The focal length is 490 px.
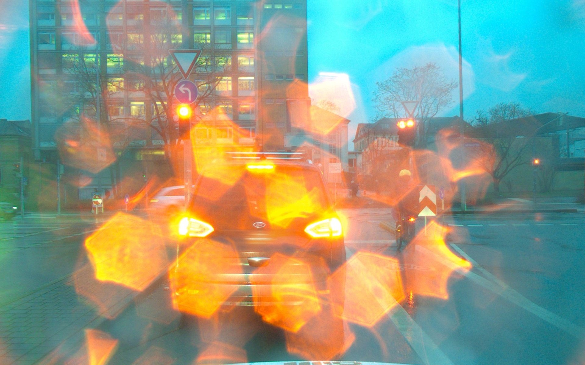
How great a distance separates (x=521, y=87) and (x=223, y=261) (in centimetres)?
981

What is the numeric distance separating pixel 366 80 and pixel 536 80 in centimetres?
533

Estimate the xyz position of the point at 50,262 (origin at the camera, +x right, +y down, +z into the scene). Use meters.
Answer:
(-13.51, 4.31, 26.89)

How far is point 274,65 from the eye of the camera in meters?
12.7

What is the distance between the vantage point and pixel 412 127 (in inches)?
494

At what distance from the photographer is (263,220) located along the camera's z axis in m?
4.72

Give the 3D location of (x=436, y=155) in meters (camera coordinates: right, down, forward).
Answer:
(4.37, -0.71, 15.41)

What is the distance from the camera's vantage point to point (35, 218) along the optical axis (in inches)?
1063

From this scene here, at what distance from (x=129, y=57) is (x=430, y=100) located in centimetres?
887

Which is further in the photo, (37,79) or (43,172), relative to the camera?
(37,79)

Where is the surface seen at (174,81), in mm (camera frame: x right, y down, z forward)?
(-3102, -2359, 12449)

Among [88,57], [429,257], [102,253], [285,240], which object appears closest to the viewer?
[285,240]

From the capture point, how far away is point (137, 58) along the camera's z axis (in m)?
12.2

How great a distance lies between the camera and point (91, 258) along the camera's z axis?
28.0m

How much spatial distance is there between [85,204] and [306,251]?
26413 mm

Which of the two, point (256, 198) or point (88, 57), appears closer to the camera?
point (256, 198)

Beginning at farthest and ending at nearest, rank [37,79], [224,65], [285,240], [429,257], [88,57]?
[37,79] → [224,65] → [88,57] → [429,257] → [285,240]

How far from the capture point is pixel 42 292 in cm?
625

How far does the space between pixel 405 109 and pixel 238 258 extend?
39.3ft

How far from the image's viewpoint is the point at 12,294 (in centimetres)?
683

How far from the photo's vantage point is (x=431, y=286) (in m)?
9.51

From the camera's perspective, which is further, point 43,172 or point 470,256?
point 43,172

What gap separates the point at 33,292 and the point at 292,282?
3.59 m
